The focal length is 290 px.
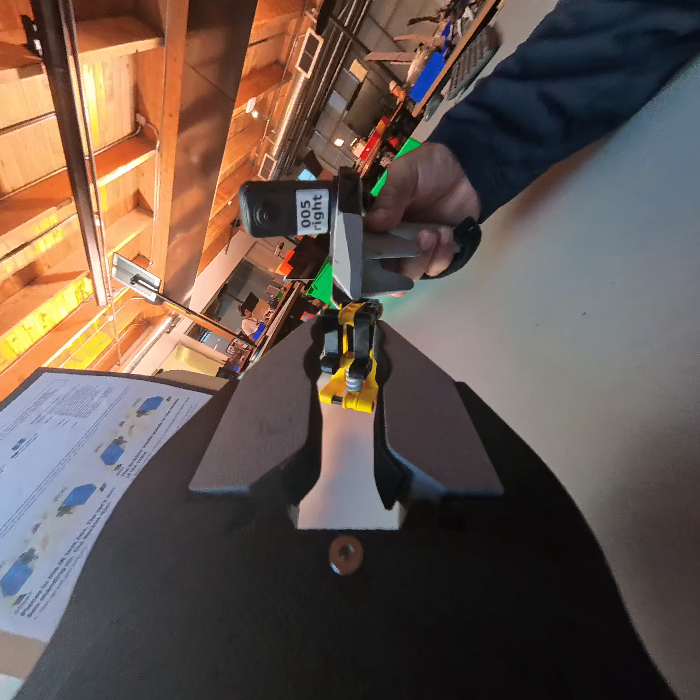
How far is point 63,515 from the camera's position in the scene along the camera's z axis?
0.341 m

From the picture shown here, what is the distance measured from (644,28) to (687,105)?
0.181 ft

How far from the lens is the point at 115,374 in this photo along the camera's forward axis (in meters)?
0.485

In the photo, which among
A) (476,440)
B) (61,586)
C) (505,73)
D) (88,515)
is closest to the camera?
(476,440)

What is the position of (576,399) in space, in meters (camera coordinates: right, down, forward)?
(0.118, 0.026, 0.153)

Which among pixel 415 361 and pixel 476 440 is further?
pixel 415 361

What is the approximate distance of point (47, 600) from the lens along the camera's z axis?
0.290 metres

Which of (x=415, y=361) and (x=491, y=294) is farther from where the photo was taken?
(x=491, y=294)

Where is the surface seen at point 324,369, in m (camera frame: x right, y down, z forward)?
(-0.012, 0.009, 0.144)

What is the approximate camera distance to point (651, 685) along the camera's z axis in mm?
40

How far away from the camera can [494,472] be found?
6.7cm

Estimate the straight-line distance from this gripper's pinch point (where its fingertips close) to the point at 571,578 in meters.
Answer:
0.122

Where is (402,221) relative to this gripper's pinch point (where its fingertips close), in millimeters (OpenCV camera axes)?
(43, -91, 90)

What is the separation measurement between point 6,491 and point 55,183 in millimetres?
4302

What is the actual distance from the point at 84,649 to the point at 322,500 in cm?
31.1

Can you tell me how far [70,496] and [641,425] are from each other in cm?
53.5

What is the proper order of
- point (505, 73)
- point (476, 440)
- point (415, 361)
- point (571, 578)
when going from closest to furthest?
point (571, 578), point (476, 440), point (415, 361), point (505, 73)

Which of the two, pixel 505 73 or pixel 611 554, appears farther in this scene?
pixel 505 73

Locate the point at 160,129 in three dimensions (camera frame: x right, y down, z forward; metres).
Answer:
(-2.369, -2.756, 3.673)

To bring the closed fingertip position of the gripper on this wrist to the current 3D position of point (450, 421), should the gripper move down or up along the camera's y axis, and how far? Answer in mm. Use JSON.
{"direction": "down", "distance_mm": 34}

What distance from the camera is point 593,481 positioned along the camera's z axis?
129mm

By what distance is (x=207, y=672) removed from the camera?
3.9 centimetres

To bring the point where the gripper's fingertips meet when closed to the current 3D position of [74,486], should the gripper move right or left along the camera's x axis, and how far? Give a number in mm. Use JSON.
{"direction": "left", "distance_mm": 340}

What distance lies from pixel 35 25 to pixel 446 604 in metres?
3.667

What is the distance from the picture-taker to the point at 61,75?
2.189m

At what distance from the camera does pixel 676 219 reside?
15.7 centimetres

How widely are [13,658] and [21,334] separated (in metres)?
5.370
